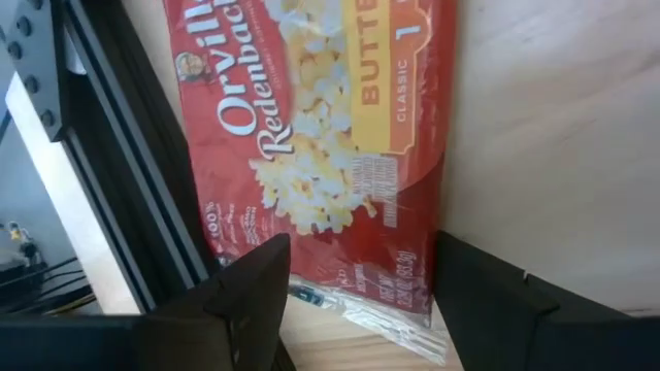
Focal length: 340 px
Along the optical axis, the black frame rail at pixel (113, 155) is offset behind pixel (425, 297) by 0.06 m.
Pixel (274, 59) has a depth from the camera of 0.09 m.
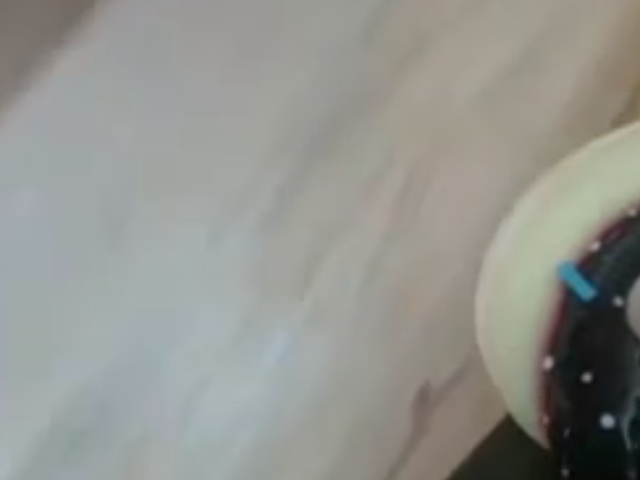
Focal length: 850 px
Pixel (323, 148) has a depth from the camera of 0.17 m.
